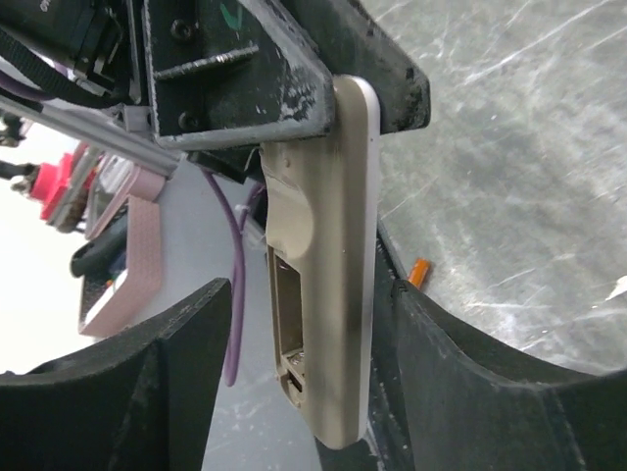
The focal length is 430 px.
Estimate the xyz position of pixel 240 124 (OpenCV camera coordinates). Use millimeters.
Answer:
(-22, -33, 127)

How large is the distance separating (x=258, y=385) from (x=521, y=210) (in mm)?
275

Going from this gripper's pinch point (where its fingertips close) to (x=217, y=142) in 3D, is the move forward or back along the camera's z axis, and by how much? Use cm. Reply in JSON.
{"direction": "back", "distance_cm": 2.0}

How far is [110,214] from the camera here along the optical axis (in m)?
0.726

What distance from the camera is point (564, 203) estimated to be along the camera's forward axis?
253 mm

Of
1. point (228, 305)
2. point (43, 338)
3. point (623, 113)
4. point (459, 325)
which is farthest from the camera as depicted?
point (43, 338)

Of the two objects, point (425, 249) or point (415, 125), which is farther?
point (425, 249)

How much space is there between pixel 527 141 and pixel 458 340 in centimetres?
24.3

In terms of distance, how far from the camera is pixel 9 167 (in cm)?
118.2

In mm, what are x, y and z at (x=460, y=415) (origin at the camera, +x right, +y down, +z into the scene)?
(25, 31, 72)

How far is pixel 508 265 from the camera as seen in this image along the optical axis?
0.877 ft

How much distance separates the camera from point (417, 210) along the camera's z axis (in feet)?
1.092

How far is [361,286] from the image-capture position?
0.131 metres

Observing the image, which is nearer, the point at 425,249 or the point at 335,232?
the point at 335,232

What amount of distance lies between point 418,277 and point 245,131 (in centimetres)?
21.7

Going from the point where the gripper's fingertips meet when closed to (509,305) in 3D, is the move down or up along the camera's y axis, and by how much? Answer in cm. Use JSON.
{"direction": "down", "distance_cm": 2.5}

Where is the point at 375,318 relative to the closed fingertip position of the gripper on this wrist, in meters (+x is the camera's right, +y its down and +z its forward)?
(0.050, 0.046, 0.179)

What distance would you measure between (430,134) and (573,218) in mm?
137

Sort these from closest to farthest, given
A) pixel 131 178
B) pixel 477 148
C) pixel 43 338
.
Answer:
pixel 477 148 < pixel 131 178 < pixel 43 338

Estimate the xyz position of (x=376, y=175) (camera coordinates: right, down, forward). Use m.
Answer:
(0.018, -0.017, 0.120)

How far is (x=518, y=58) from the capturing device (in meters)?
0.308

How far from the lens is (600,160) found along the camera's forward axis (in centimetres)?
24.6

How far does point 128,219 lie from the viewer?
25.72 inches

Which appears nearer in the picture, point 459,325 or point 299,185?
point 459,325

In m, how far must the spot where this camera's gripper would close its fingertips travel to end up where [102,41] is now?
0.162

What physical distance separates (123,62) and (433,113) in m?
0.237

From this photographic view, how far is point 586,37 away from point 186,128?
27.6cm
